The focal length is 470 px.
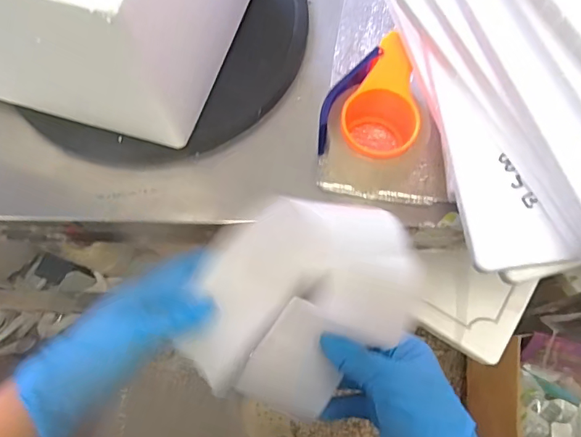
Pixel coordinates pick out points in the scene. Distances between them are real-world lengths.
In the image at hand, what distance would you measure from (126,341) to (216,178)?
0.263m

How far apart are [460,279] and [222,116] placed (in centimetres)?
35.7

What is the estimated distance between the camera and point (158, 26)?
15.67 inches

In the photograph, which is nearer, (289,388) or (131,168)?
(289,388)

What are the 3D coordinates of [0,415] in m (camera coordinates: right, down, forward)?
(-0.179, 0.121, 0.286)

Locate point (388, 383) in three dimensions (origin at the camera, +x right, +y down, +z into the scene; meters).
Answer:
(0.060, 0.102, 0.293)

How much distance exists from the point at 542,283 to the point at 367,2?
553 mm

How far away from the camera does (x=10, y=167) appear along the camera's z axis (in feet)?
1.816

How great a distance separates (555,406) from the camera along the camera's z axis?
901 millimetres

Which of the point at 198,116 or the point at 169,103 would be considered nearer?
the point at 169,103

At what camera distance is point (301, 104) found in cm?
56.4

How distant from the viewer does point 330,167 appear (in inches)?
21.03

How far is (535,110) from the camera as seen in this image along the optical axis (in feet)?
1.072

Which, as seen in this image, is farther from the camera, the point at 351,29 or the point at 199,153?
the point at 351,29

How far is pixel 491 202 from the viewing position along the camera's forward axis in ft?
1.311

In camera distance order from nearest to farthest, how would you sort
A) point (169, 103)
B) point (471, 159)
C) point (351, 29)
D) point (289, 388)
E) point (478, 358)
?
point (289, 388) < point (471, 159) < point (169, 103) < point (351, 29) < point (478, 358)

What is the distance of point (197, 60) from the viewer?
497 mm

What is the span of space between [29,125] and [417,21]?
45.4 cm

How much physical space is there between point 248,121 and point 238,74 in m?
0.059

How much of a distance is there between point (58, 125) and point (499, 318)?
28.19 inches

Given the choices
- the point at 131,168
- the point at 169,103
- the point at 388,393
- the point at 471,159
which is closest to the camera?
the point at 388,393

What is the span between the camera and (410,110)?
0.491 m

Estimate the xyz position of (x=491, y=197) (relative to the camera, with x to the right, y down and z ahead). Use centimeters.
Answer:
(16.9, -1.7, 40.1)
